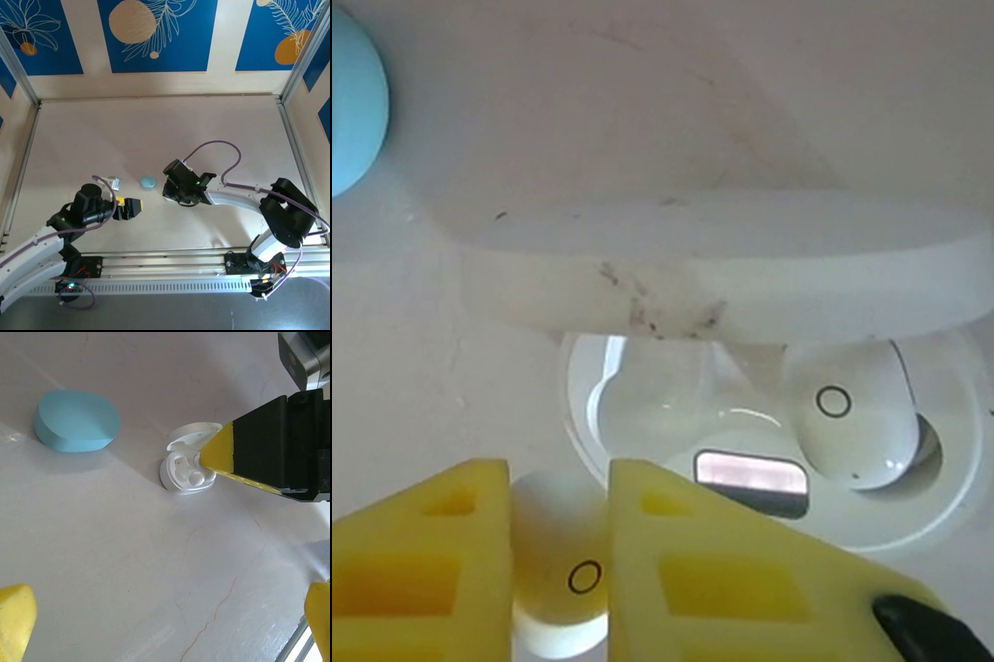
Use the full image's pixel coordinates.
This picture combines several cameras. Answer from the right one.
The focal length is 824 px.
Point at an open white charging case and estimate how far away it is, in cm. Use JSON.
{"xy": [945, 477], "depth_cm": 10.0}
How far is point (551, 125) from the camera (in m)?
0.138
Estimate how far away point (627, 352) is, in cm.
12.0
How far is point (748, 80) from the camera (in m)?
0.122
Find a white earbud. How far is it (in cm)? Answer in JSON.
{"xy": [560, 575], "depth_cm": 8.2}
